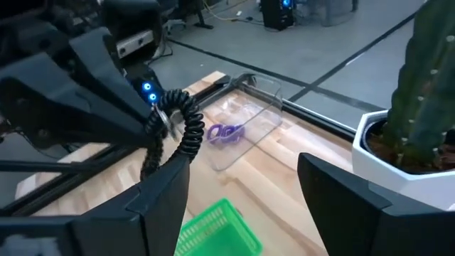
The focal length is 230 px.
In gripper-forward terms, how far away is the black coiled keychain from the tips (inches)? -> 0.8 inches.
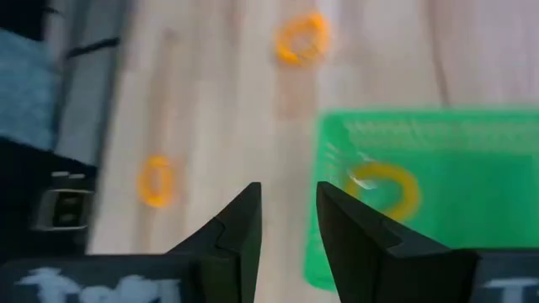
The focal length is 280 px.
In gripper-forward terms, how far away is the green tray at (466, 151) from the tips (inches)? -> 3.3 inches.
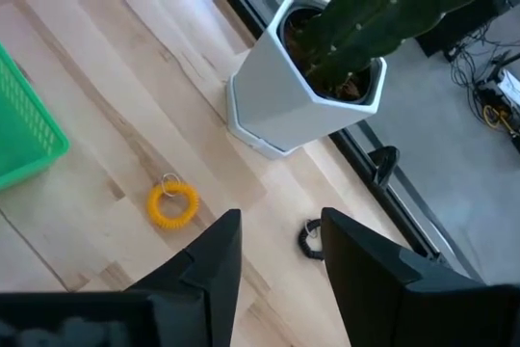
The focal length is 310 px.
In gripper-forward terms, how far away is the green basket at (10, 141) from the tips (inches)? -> 6.7 inches.
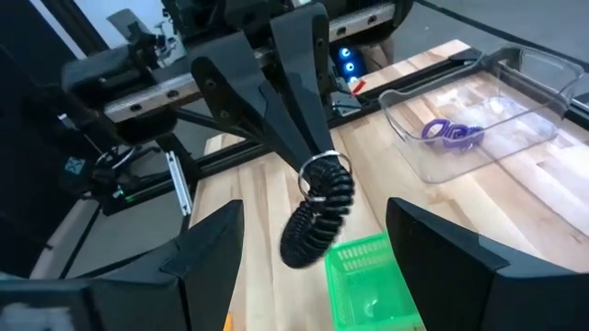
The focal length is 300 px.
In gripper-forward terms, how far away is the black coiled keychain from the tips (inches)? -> 0.4 inches.
